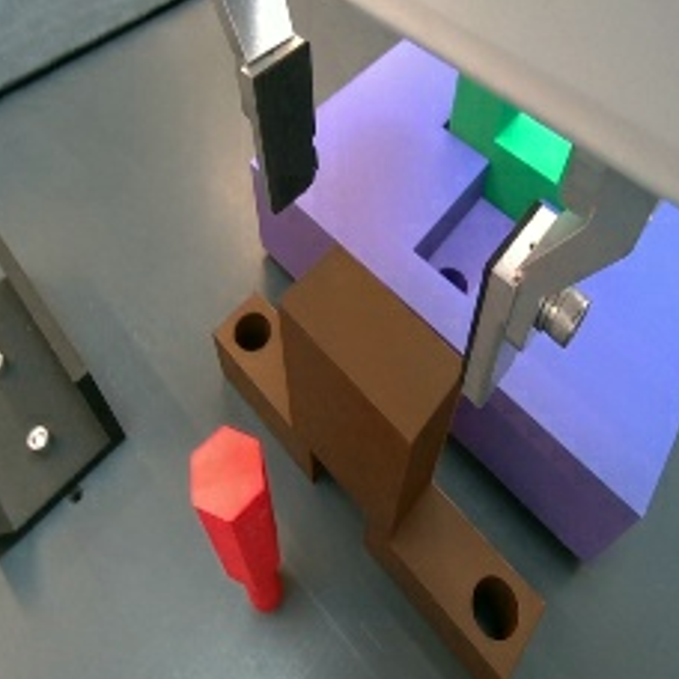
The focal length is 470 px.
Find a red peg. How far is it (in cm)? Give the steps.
Pixel: (230, 477)
Endpoints: (202, 526), (272, 513)
Apparent size = √((272 - 202)² + (526 - 513)²) = 71 px
Physical size ≈ 2.1 cm
Depth = focal length × physical size / apparent size = 470 × 2.1 / 71 = 13.9 cm
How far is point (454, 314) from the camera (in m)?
0.22
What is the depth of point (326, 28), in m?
0.42
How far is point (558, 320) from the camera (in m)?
0.11
